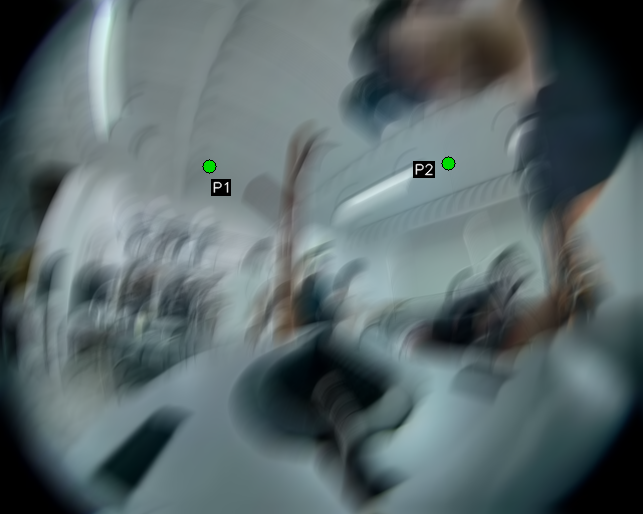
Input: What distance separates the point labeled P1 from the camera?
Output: 158 cm.
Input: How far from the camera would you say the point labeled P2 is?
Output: 157 cm.
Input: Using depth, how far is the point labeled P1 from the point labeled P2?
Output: 330 cm.
